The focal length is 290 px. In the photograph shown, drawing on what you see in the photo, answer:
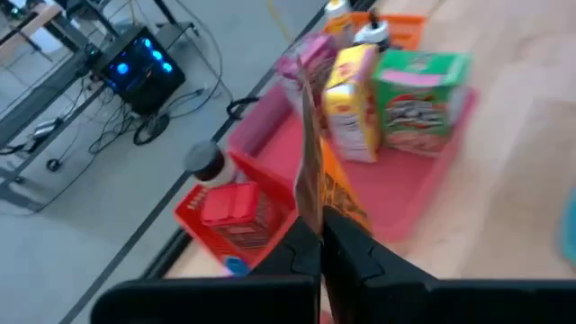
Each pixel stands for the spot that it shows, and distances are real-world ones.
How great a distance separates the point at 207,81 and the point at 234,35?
0.528 metres

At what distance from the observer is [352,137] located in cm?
32.0

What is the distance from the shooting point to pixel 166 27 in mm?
2664

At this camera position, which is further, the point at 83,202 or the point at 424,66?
the point at 83,202

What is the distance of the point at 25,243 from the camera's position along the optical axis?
6.491ft

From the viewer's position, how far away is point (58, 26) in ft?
6.350

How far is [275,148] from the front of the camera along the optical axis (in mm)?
444

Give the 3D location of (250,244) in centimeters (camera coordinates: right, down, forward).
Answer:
(-4.5, 9.0, 33.2)

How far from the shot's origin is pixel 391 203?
333 mm

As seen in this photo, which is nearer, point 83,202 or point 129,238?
point 129,238

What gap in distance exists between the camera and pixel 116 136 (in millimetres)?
2285

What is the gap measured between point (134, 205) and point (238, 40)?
1494 mm

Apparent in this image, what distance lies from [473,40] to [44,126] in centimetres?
279.4

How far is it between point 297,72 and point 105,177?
2.171m

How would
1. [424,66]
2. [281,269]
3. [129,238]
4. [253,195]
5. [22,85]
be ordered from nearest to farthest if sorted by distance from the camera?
1. [281,269]
2. [424,66]
3. [253,195]
4. [129,238]
5. [22,85]

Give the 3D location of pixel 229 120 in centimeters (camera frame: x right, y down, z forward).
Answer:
(-38.6, -28.6, 185.8)

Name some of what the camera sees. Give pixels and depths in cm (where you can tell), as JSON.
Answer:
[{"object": "green carton", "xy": [416, 90], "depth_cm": 26.8}, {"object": "red box", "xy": [231, 207], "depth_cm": 30.7}, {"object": "dark-capped bottle", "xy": [205, 162], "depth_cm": 31.5}, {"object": "yellow carton", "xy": [352, 106], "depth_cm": 28.0}, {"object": "packet", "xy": [312, 202]}]

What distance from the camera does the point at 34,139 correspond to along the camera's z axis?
7.137 ft
